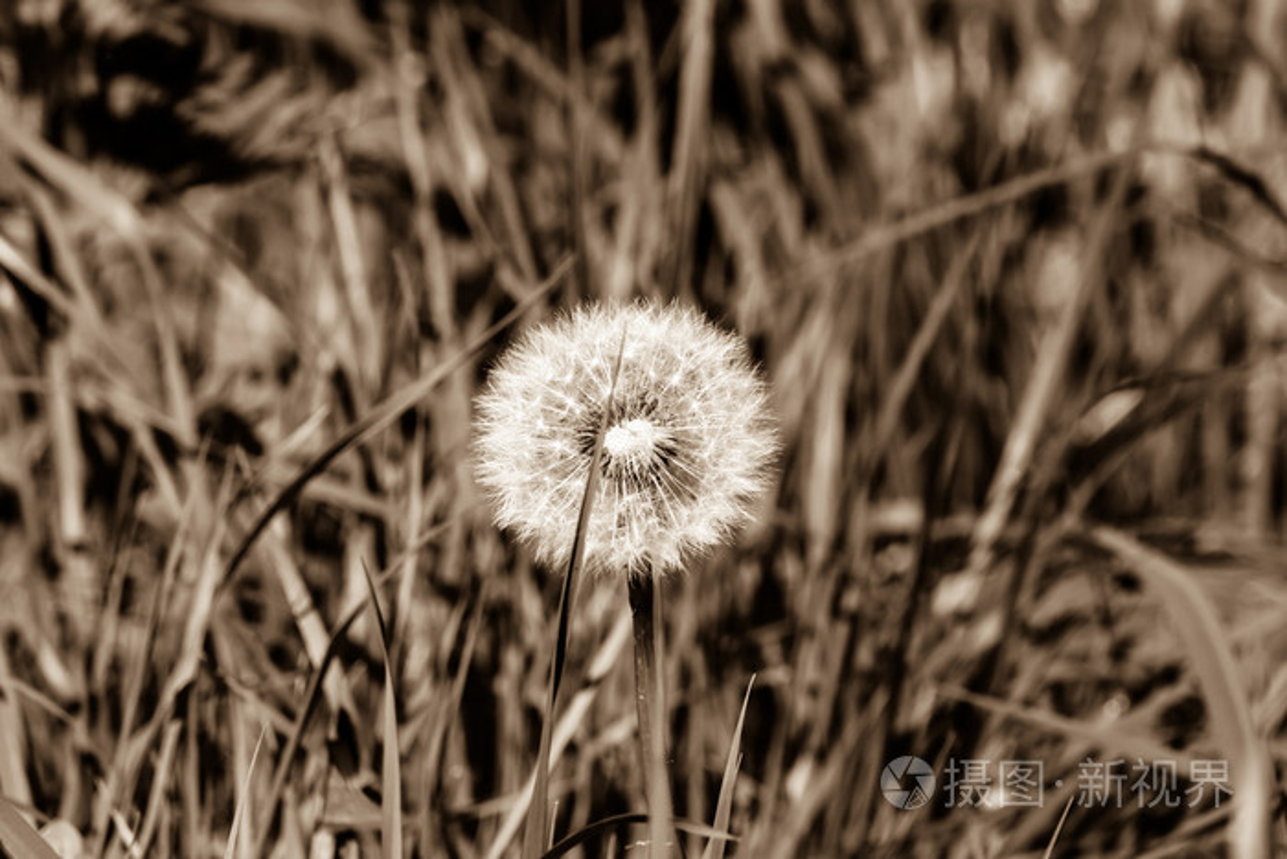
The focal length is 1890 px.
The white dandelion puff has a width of 44 millimetres.
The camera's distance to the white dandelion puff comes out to 267 millimetres.
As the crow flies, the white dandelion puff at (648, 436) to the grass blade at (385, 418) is 44 millimetres.
